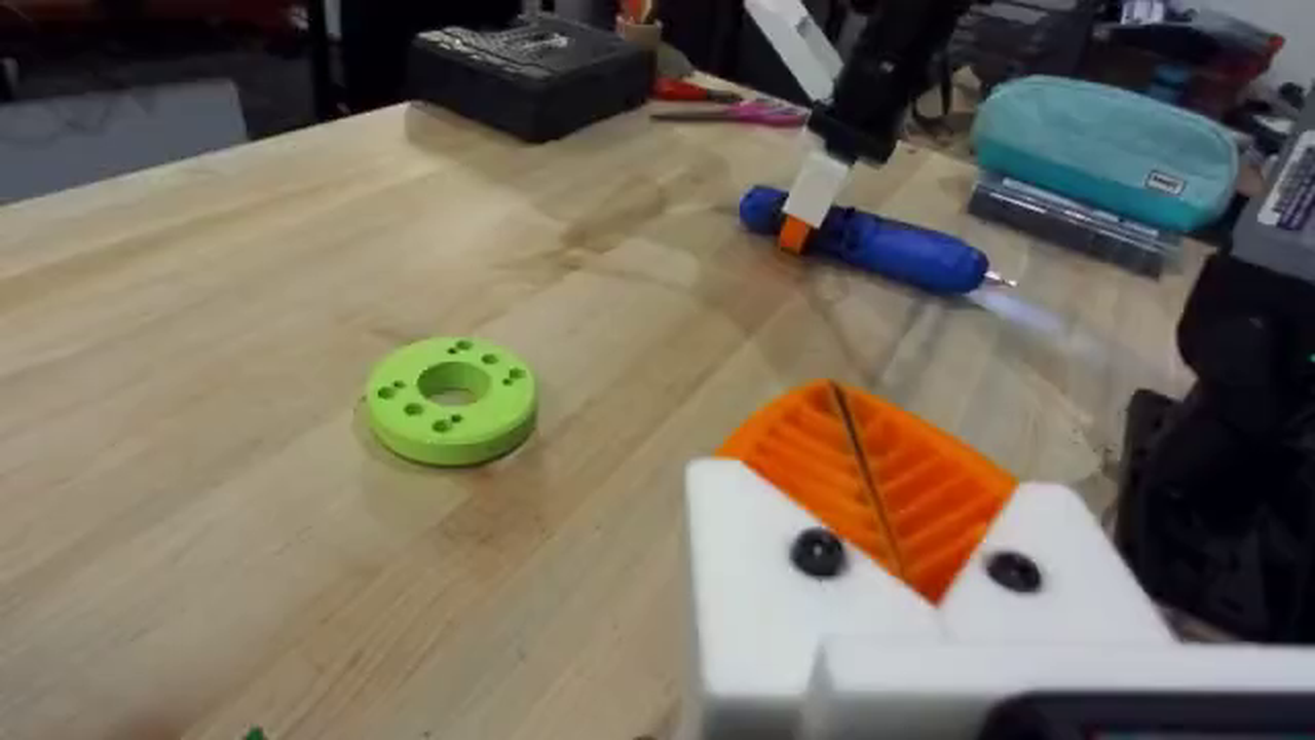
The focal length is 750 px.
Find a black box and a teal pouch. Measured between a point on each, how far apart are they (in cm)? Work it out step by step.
Black box: pixel (531, 75), depth: about 69.8 cm
Teal pouch: pixel (1102, 134), depth: about 72.2 cm
Gap across the image: about 55.0 cm
Depth gap = 72.2 - 69.8 = 2.4 cm
Straight-line distance = sqrt(gap across the image^2 + depth gap^2) = sqrt(55.0^2 + 2.4^2) = 55.1 cm
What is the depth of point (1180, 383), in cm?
56.4
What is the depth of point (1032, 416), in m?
0.50
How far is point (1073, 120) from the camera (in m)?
0.73
